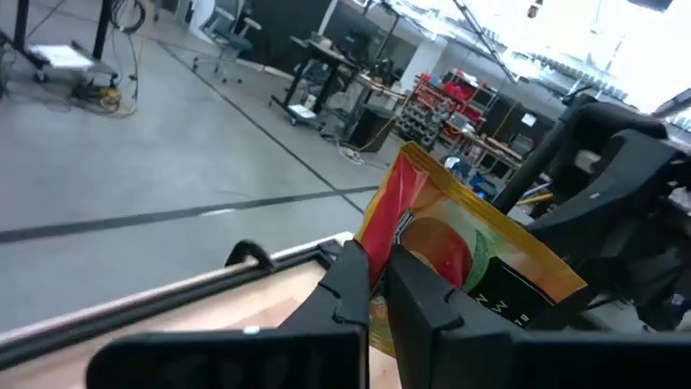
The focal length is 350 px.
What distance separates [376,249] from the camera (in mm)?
97

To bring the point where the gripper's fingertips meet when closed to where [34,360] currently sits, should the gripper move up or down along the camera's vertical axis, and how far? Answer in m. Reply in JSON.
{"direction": "down", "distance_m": 0.140}

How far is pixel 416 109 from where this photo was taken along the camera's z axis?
529.2cm

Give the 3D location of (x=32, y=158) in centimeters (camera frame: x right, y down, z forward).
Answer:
(-166.7, -20.8, 182.8)

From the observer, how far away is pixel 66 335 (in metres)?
0.361

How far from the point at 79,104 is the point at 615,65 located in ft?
19.301

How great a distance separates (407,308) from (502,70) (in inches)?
228.72

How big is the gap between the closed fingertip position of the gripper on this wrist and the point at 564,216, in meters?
0.089

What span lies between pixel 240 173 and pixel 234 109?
1.480 metres

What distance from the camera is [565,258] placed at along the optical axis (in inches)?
6.22

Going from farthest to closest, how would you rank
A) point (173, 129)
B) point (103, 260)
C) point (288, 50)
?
point (288, 50), point (173, 129), point (103, 260)

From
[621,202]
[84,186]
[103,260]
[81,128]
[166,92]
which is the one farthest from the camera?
[166,92]

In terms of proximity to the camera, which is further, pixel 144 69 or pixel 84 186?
pixel 144 69

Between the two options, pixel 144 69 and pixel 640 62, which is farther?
pixel 640 62

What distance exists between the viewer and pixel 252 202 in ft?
8.047

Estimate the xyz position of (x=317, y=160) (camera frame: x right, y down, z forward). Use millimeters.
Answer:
(-321, -391, 3691)

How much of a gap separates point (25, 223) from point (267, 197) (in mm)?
1366

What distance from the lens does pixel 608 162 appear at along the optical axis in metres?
0.173

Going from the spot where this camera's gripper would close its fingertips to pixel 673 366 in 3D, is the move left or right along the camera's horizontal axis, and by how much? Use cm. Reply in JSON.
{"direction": "right", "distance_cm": 2.5}

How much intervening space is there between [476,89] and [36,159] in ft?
16.454

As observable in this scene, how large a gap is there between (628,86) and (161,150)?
5.489m

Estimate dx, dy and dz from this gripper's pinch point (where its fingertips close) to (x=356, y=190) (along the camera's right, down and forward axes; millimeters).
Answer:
(73, -88, 3377)

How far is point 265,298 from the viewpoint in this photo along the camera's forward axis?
55.3cm

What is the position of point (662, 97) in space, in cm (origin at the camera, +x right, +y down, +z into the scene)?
(383.3, -121.9, 422.8)

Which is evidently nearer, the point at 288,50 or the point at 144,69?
the point at 144,69

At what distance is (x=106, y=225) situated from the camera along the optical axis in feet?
5.492

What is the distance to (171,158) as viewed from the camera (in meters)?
2.452
